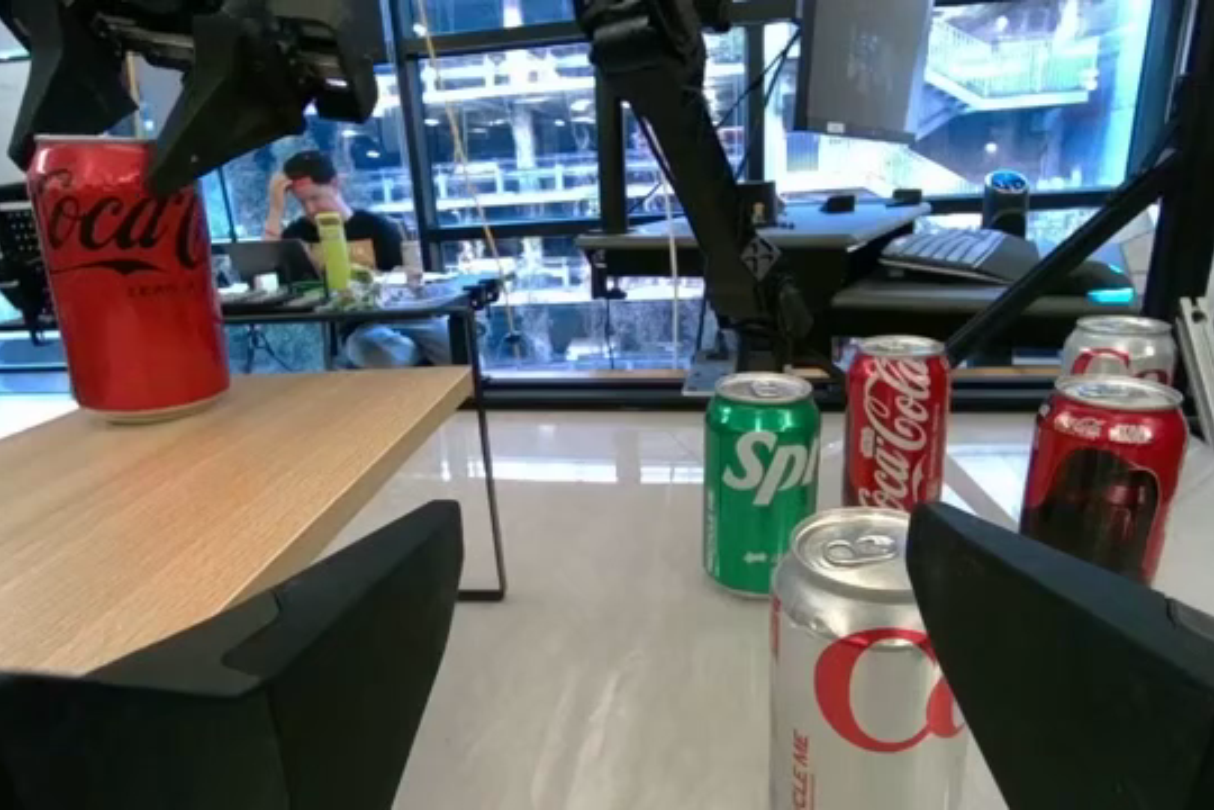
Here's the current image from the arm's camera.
Query: In a photo editor, should I drag the silver-topped can at 1120,345 right or left to bring it horizontally closer to the red-sided can at 895,412?
Result: left
Query: Which one, the red can at 122,235 or the green can at 760,424, is not the leftmost of the two?
Result: the green can
Query: If I push the red can at 122,235 from its left side, will it move away from the centre or toward the centre of the photo?
Result: toward the centre
Query: From the camera's view, which side of the green can at 760,424 faces away from the silver-topped can at 1120,345, left or right, so a sideways reach there won't hit the silver-topped can at 1120,345?
Result: left
Query: In a horizontally flipped, selfie-style version of this photo, is the red-sided can at 895,412 on the left or right?
Result: left
